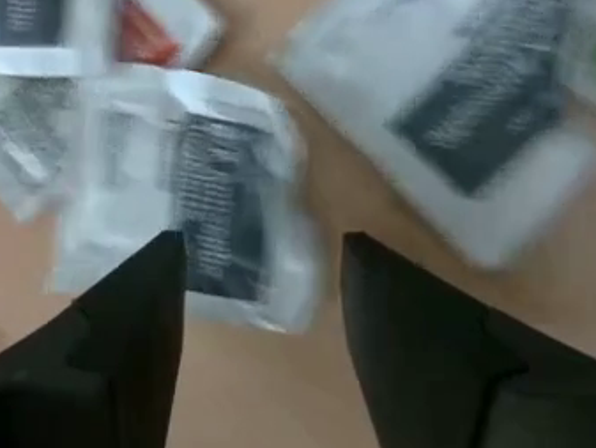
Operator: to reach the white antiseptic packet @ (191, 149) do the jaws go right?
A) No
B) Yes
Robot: A)
